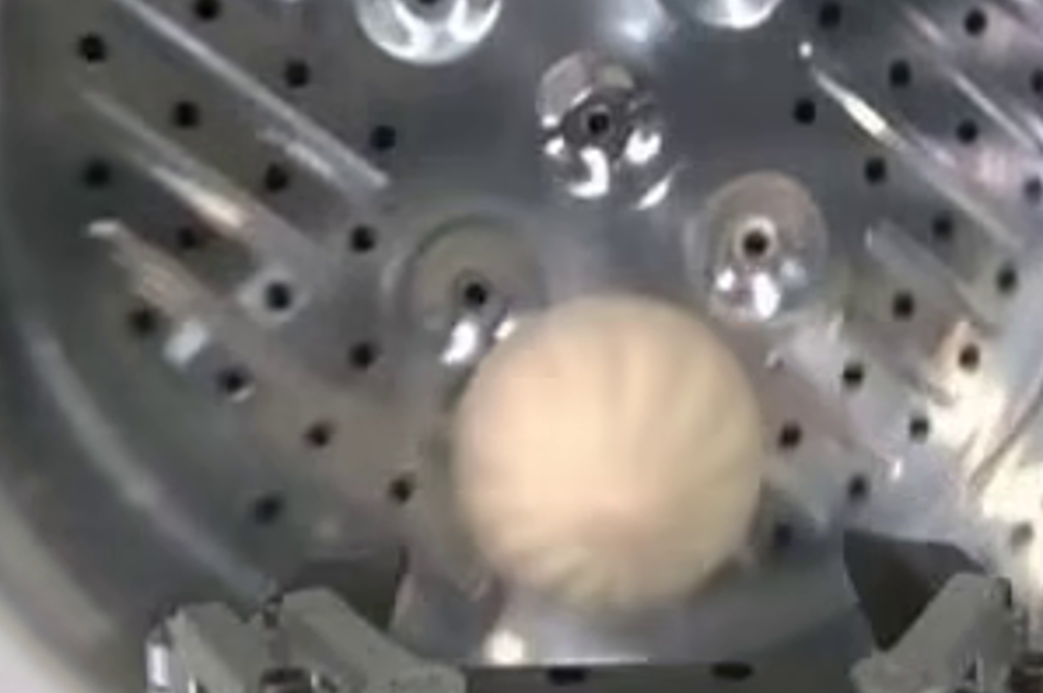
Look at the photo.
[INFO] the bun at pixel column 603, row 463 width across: 7 cm
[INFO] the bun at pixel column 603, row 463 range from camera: 25 cm
